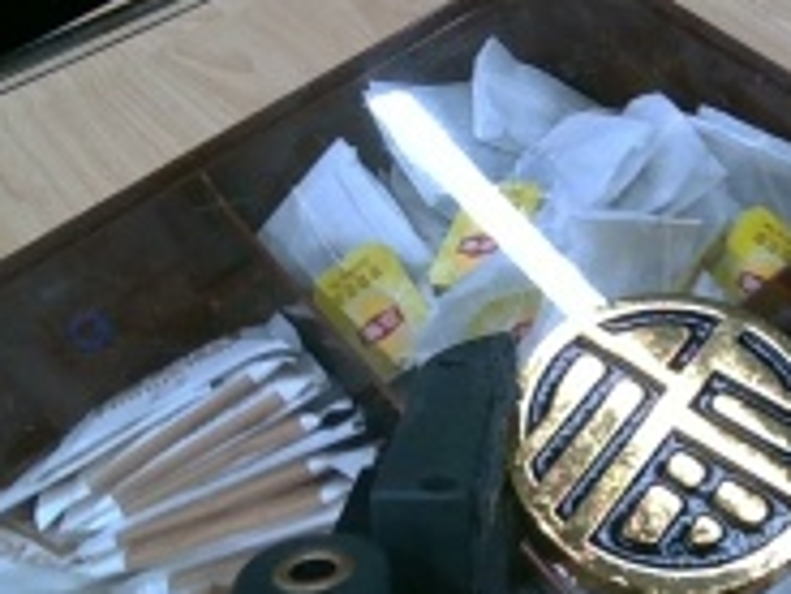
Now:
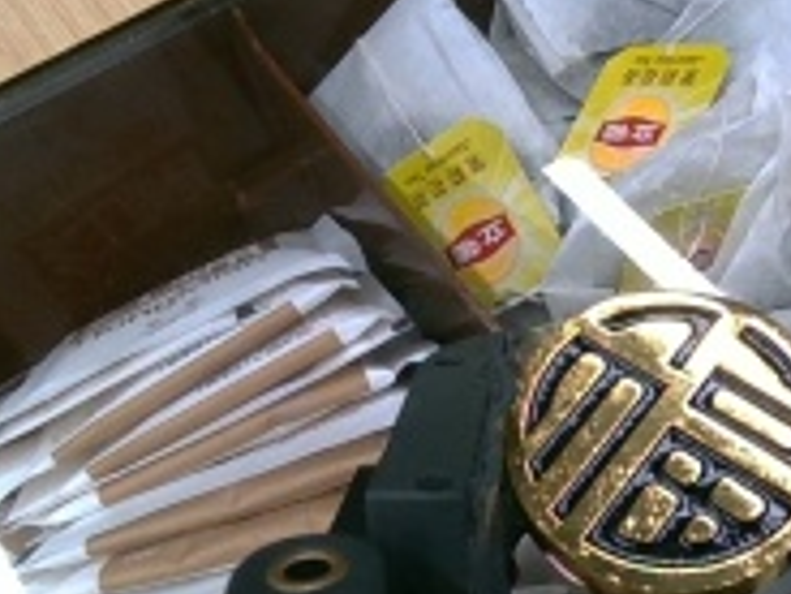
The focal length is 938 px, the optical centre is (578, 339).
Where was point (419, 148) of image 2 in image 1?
[336, 263]
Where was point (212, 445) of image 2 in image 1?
[196, 473]
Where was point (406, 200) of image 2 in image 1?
[329, 300]
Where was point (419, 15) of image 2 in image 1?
[333, 170]
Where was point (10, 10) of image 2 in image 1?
[33, 166]
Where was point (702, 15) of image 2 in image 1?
[531, 159]
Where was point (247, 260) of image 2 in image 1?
[219, 348]
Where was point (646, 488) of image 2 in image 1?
moved
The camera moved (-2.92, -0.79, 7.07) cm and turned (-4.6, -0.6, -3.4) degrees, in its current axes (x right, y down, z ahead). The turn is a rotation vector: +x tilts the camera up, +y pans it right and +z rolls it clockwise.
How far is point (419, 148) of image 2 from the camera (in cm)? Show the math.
In image 1: (336, 263)
Lens distortion: small
With the camera's turn undone = (336, 263) rotated by (4.6, 0.6, 3.4) degrees = (351, 173)
Disparity in x = 351 - 419 = -68 px
Pixels from centre = 351 - 578 = -227 px
Depth = (focal length * move right - pixels from centre * move ahead) / disparity = (938 * (-2.92) - (-227) * 7.07) / (-68) = (-2738.96 - (-1604.89)) / (-68) = -1134.07 / (-68) = 16.7 cm
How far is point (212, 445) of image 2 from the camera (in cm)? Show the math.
In image 1: (196, 473)
Lens distortion: small
With the camera's turn undone = (196, 473) rotated by (4.6, 0.6, 3.4) degrees = (205, 374)
Disparity in y = 374 - 445 = -71 px
Pixels from centre = 374 - 339 = 35 px
Depth = (focal length * move down - pixels from centre * move ahead) / disparity = (938 * (-0.79) - 35 * 7.07) / (-71) = (-741.02 - 247.45) / (-71) = -988.47 / (-71) = 13.9 cm
